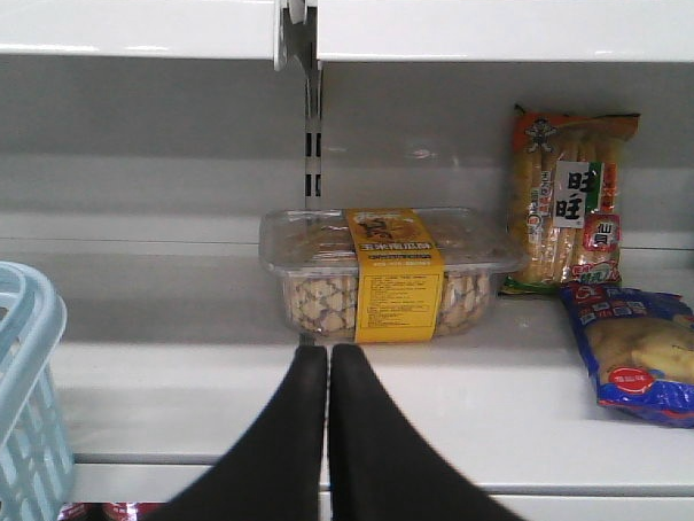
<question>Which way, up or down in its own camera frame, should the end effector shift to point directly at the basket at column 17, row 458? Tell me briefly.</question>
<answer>Down, in the camera frame.</answer>
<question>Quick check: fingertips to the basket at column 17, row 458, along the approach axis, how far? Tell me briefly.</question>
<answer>Around 5.6 inches to go.</answer>
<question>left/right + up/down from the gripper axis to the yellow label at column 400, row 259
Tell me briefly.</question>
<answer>Shift 2.6 inches right and 4.5 inches down.</answer>
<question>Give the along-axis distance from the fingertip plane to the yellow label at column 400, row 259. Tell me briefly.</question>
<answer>About 13.7 inches.</answer>
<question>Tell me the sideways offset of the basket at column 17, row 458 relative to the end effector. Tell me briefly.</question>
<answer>Best guess: 6.4 inches left.</answer>
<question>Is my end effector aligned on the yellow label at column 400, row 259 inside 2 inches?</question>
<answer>no</answer>
